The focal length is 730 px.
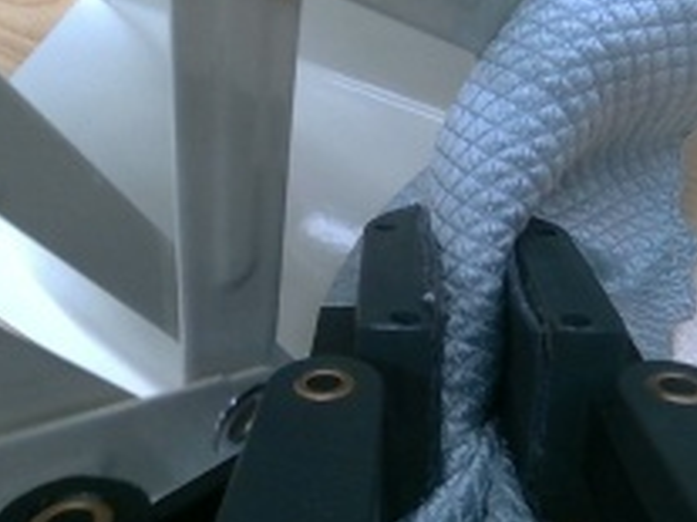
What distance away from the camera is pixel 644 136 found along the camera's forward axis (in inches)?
4.23

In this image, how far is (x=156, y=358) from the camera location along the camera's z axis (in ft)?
0.476

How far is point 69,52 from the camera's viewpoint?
0.191 m

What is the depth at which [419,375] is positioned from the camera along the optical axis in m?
0.078

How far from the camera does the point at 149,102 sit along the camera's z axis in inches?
6.92

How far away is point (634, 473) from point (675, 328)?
5.5 centimetres

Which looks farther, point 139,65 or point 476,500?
point 139,65

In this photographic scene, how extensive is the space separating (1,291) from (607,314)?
0.440ft

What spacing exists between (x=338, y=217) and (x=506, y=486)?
0.075 m

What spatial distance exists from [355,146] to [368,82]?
0.017 m

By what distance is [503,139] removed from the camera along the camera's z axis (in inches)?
3.69

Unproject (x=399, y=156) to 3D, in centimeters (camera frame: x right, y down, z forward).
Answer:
(1.1, -2.2, 15.2)

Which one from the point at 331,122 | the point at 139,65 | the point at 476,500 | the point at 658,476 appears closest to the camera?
the point at 658,476

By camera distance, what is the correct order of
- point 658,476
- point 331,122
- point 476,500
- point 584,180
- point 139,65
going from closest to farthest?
point 658,476 → point 476,500 → point 584,180 → point 331,122 → point 139,65

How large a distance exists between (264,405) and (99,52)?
146 mm

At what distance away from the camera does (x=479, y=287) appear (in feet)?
0.307

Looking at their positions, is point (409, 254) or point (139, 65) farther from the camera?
point (139, 65)

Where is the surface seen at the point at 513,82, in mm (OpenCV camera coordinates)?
(22, -23, 94)

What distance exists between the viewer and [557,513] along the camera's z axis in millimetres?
81

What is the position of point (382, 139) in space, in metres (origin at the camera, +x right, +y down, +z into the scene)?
(0.007, -0.026, 0.155)

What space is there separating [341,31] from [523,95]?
3.08 inches

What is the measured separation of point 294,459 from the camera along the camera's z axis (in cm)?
6.3
